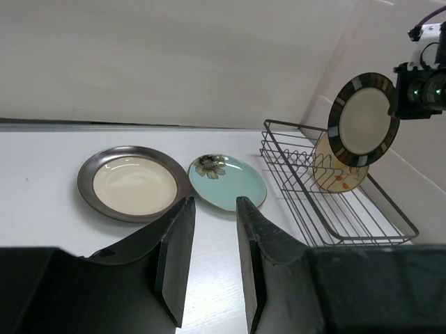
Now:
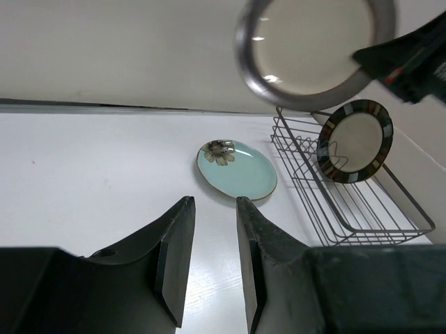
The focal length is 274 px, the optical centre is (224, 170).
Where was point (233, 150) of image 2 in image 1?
[224, 164]
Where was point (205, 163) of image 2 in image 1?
[197, 177]
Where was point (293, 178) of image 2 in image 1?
[282, 190]
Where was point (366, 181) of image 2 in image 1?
[352, 191]
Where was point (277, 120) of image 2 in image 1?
[265, 134]
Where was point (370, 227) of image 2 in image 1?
[357, 235]
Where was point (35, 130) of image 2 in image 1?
[28, 148]
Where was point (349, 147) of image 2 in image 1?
[334, 159]
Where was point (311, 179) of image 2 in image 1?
[300, 190]
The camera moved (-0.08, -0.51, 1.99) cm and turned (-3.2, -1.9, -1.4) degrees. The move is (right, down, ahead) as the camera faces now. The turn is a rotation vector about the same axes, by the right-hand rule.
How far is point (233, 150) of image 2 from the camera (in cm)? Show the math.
In image 1: (224, 164)
Lens distortion: small
Corrected for the turn = (224, 164) rotated by (3.2, 1.9, 1.4) degrees = (233, 149)
Disparity in y = 149 - 150 = -1 px, too small to triangulate
Depth by eye ≈ 70.3 cm
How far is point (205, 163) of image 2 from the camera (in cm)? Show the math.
In image 1: (197, 177)
Lens distortion: small
Corrected for the turn = (197, 177) rotated by (3.2, 1.9, 1.4) degrees = (206, 161)
Disparity in y = 161 - 163 = -2 px, too small to triangulate
Depth by eye ≈ 63.6 cm
